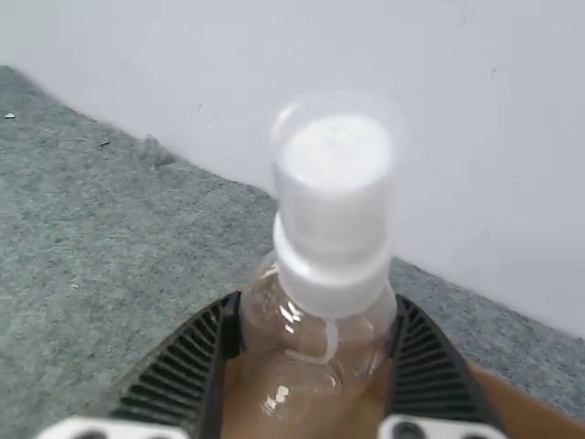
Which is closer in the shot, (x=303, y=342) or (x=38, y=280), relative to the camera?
(x=303, y=342)

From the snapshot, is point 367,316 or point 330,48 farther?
point 330,48

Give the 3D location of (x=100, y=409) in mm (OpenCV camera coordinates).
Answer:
(-38, 36, 78)

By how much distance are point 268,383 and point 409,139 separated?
0.554 feet

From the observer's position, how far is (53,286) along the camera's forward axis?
0.754ft

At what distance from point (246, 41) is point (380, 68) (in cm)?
9.3

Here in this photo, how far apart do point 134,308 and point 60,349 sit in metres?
0.039

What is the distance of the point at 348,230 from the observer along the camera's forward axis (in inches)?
3.37

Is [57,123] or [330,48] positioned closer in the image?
[330,48]

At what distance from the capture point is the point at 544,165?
210 mm

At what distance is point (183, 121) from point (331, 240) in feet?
0.915

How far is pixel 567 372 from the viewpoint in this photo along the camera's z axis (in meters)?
0.227

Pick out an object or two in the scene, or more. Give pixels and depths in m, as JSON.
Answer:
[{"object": "bottle", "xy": [302, 366], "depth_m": 0.114}]

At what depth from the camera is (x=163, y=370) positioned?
0.299 ft

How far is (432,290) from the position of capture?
0.872ft

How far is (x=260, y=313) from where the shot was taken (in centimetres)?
11.1

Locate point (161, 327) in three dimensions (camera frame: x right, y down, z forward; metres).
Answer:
(-0.074, 0.057, 0.218)

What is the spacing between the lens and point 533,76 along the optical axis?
0.639 ft
